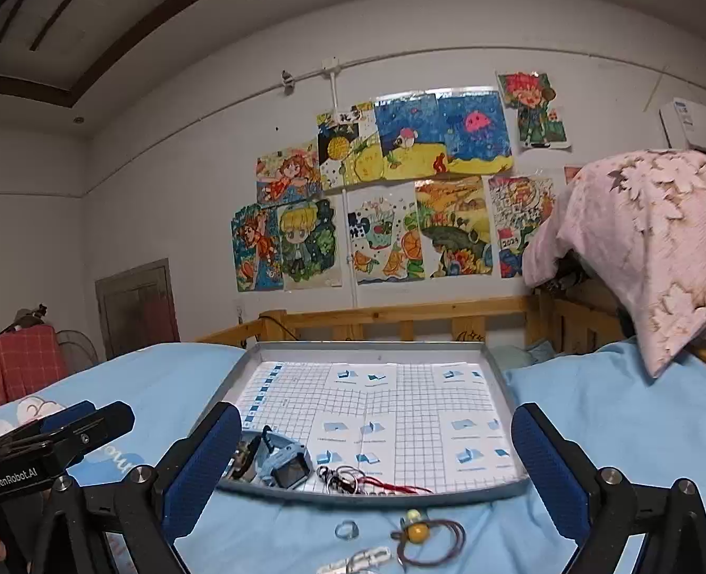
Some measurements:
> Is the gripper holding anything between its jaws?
No, the jaws are open and empty
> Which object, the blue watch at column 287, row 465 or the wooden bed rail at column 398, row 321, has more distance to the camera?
The wooden bed rail
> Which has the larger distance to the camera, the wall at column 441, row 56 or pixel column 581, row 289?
The wall at column 441, row 56
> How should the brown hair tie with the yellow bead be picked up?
Pinch the bead or band gently
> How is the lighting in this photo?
The room is lit softly and a little dimly, but the main objects are still easy to see.
